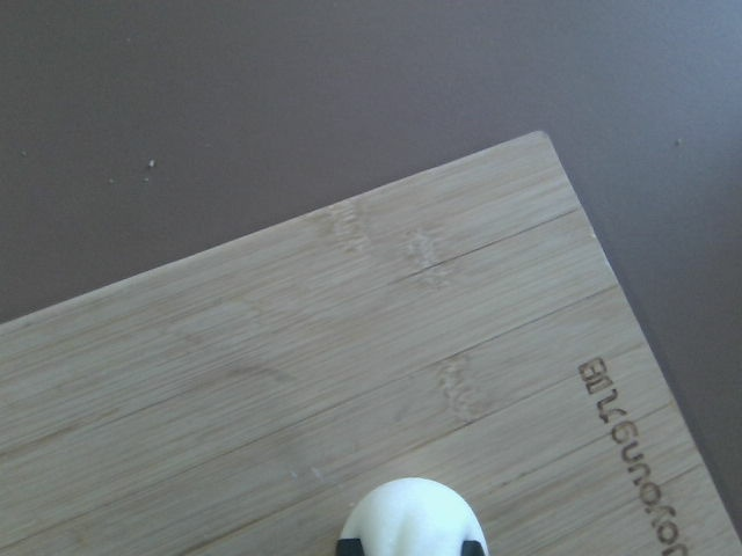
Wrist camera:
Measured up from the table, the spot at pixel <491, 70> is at 0 millimeters.
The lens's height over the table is 195 millimeters.
